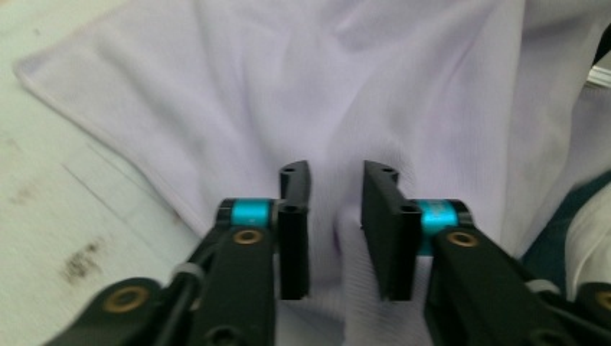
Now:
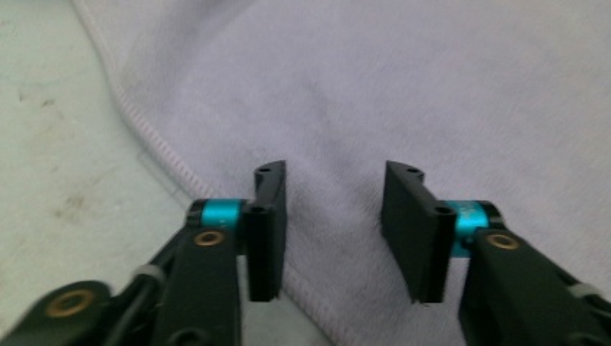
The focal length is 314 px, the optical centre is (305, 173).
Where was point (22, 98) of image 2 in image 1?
out of view
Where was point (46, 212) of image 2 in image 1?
[6, 201]
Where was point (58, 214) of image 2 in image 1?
[13, 201]
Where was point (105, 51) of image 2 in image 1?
[49, 108]
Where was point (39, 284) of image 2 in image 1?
out of view
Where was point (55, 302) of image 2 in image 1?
on the gripper
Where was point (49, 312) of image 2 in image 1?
on the gripper
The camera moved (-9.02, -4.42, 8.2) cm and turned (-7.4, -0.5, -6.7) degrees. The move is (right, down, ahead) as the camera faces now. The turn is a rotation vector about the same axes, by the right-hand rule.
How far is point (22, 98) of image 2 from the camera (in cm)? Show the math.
Match in image 1: out of view, so can't triangulate
Depth by eye ≈ 13.9 cm
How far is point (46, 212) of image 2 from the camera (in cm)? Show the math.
Match in image 1: (6, 201)
Lens distortion: small
Without the rotation = (6, 201) rotated by (7.4, 0.5, 6.7) degrees = (11, 126)
Shift in y = 126 − 212 = -86 px
Pixels from centre = 126 − 173 = -47 px
Depth = (focal length × move down − pixels from centre × move ahead) / shift = (314 × (-4.42) − (-47) × 8.2) / (-86) = (-1387.88 − (-385.4)) / (-86) = -1002.48 / (-86) = 11.7 cm
